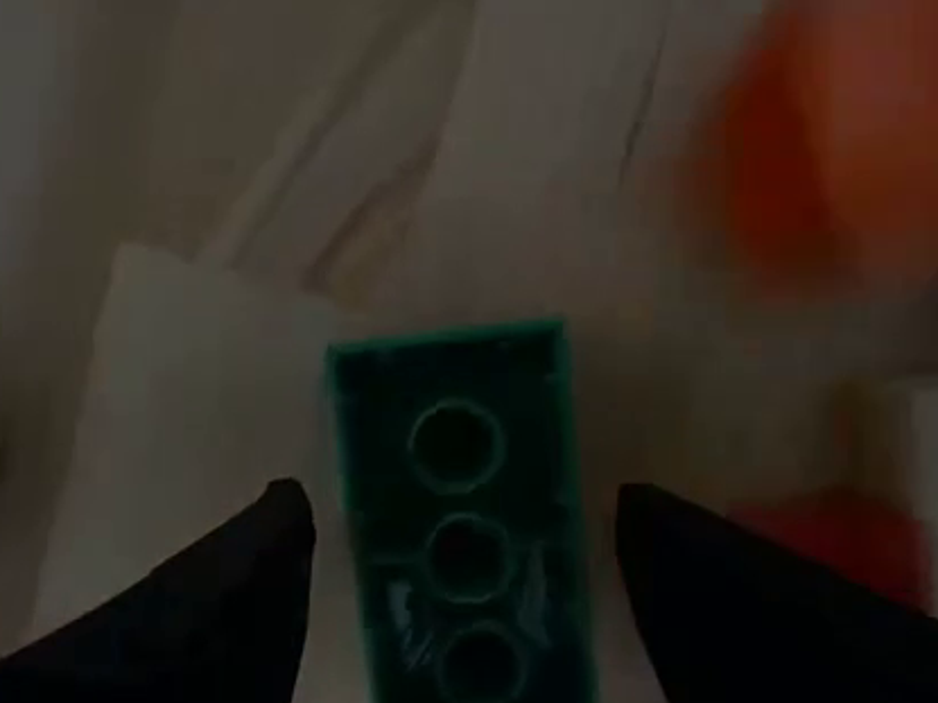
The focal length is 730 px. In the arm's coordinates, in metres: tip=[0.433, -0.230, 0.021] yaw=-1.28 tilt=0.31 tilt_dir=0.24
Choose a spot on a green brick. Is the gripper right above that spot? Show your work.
Green brick: at (464, 541)
Spot straight below the gripper: (472, 517)
Offset right in the picture ≈ -0.002 m
Offset up in the picture ≈ -0.002 m
Picture right, in the arm's axes = (cos(yaw), sin(yaw)) = (cos(-1.28), sin(-1.28)) = (0.287, -0.958)
Picture up, in the arm's axes = (-sin(yaw), cos(yaw)) = (0.958, 0.287)
Move = offset right × picture right + offset up × picture up = -0.002 × (0.287, -0.958) + (-0.002) × (0.958, 0.287) = (-0.002, 0.001) m
Target = tip + move = (0.433, -0.230) + (-0.002, 0.001) = (0.431, -0.229) m
Length of the move = √((-0.002)² + 0.001²) = 0.002 m
Lined up (within 0.02 m)? 0.002 < 0.02, so yes
